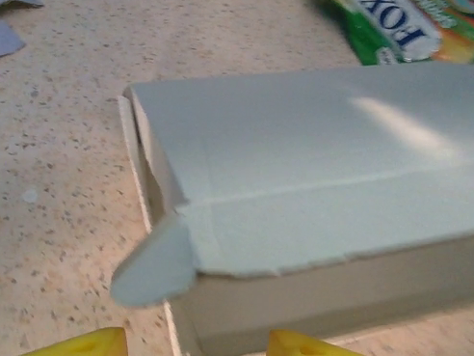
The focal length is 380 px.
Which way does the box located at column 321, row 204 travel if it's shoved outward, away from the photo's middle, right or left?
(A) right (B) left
A

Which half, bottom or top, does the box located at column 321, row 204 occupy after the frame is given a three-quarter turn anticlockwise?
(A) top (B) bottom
B

